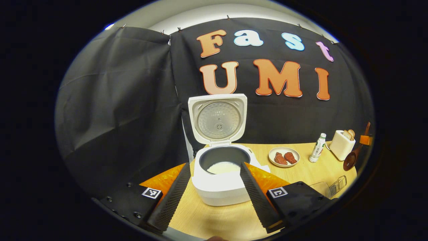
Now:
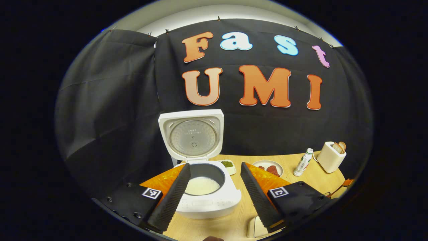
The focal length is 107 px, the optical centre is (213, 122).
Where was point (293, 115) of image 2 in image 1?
[305, 104]
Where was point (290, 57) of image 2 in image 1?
[297, 52]
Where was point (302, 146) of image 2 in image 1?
[315, 134]
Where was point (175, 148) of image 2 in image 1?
[200, 131]
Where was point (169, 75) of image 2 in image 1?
[186, 70]
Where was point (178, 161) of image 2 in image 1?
[194, 154]
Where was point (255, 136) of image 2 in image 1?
[272, 125]
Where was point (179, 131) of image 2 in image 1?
[206, 112]
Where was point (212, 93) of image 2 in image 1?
[230, 84]
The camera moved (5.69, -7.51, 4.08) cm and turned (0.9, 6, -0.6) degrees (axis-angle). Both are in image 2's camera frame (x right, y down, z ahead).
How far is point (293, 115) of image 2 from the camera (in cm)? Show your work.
Match in image 1: (305, 104)
Lens distortion: too large to triangulate
Estimated depth ≈ 56.2 cm
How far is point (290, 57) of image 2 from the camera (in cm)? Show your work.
Match in image 1: (297, 52)
Lens distortion: too large to triangulate
Estimated depth ≈ 46.8 cm
